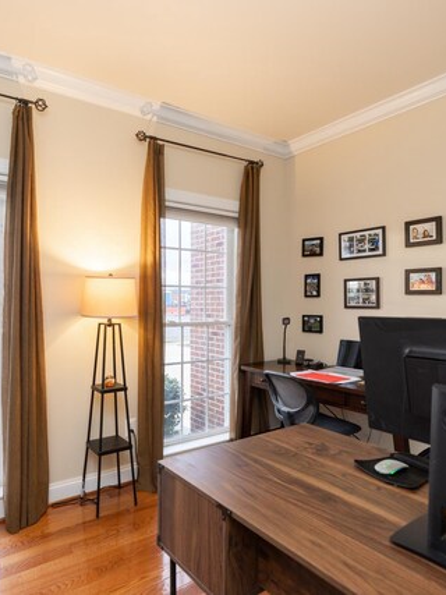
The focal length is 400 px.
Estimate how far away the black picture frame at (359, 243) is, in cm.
325.7
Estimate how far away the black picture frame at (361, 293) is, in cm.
326.2
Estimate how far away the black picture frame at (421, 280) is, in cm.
286.7
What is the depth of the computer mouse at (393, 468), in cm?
134.1
